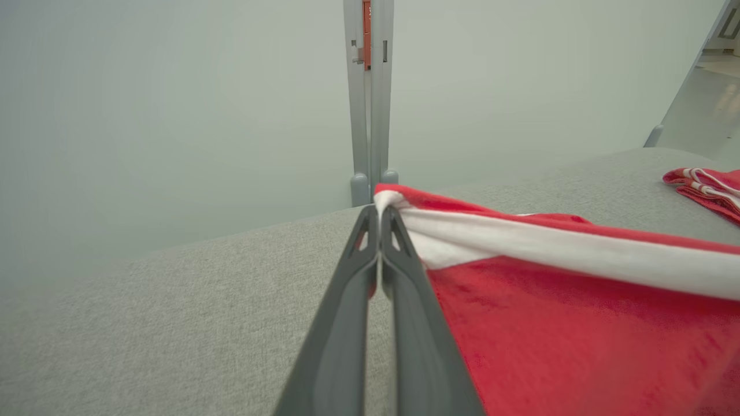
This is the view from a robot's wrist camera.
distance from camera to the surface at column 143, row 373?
17.6 cm
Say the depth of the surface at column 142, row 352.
18.8 cm
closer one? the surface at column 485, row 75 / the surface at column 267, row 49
the surface at column 267, row 49
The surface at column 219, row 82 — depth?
44.8 cm
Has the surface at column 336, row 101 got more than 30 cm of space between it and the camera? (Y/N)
Y
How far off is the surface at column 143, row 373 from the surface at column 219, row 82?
41.7 cm
